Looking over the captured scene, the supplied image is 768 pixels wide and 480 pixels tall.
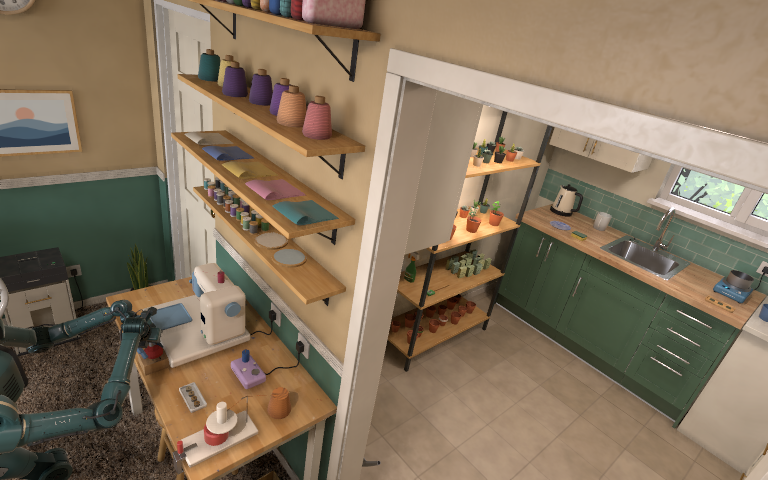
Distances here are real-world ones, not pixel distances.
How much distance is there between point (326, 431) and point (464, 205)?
1959 mm

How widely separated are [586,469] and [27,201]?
11.969ft

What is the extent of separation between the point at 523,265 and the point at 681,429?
1496 millimetres

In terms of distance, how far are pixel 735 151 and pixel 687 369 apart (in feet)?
9.10

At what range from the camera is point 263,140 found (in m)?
1.77

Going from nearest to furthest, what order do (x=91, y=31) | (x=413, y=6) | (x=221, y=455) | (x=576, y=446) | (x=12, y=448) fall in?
(x=413, y=6) < (x=12, y=448) < (x=221, y=455) < (x=91, y=31) < (x=576, y=446)

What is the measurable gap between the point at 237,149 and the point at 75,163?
1.58 metres

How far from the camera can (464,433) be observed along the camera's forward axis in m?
2.65

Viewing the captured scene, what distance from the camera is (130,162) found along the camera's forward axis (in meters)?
2.90

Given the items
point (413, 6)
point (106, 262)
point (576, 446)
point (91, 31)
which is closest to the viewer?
point (413, 6)

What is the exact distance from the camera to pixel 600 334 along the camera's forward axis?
10.560 ft

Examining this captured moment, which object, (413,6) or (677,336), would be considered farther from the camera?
(677,336)

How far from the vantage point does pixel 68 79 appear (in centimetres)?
250.4

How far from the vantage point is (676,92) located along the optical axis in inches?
27.22

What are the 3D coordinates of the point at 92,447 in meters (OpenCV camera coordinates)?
(-1.470, 1.046, 2.229)

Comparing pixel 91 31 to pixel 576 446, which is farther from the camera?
pixel 576 446

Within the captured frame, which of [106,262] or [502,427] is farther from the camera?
[106,262]

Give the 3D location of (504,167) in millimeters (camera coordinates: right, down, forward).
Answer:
(739, -445, 2711)

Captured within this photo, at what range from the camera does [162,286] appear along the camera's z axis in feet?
7.33

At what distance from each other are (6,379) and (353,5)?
4.569 feet

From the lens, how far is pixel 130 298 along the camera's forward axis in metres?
2.12

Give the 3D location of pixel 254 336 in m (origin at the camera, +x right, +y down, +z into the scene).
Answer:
(-0.591, 0.440, 2.016)

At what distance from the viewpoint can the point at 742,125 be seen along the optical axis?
0.64m
